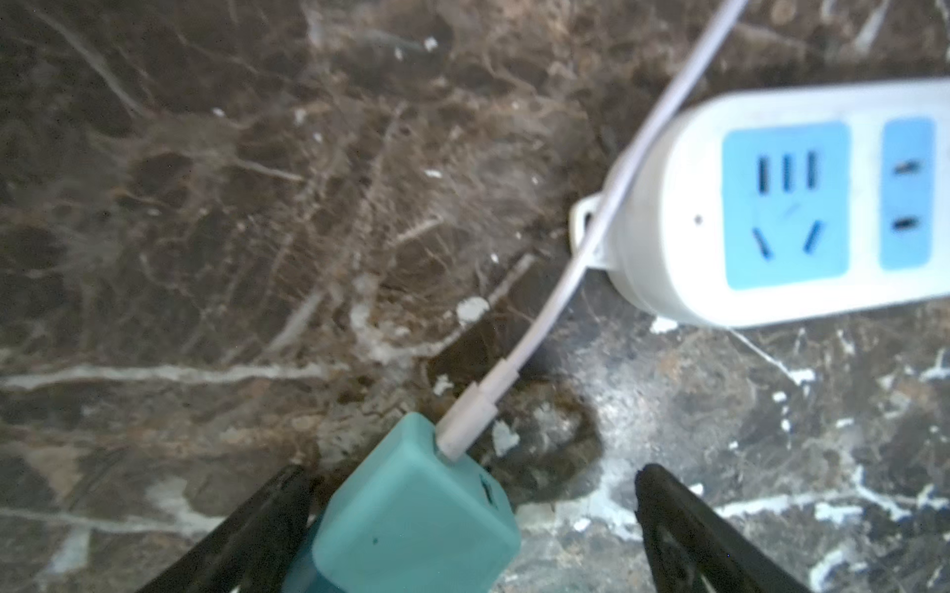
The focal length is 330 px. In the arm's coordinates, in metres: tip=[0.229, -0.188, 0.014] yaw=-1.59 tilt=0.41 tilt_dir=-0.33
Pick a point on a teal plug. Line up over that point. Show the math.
Teal plug: at (416, 513)
Going straight down, the gripper lands at: (468, 488)
Gap right in the image ≈ -0.014 m
Gap up in the image ≈ 0.006 m (as if seen from straight overhead; perspective puts the point's pixel below the landing spot)
Image right, in the arm's axes = (cos(yaw), sin(yaw)) = (cos(-1.59), sin(-1.59)) = (-0.019, -1.000)
Image up, in the arm's axes = (-sin(yaw), cos(yaw)) = (1.000, -0.019)
Move = gap right × image right + gap up × image up = -0.014 × (-0.019, -1.000) + 0.006 × (1.000, -0.019) = (0.006, 0.014) m
Goal = tip + move = (0.229, -0.188) + (0.006, 0.014) = (0.235, -0.174) m
Distance to move = √(0.006² + 0.014²) = 0.015 m
Lined up before the move (within 0.02 m)? 0.015 < 0.02, so yes
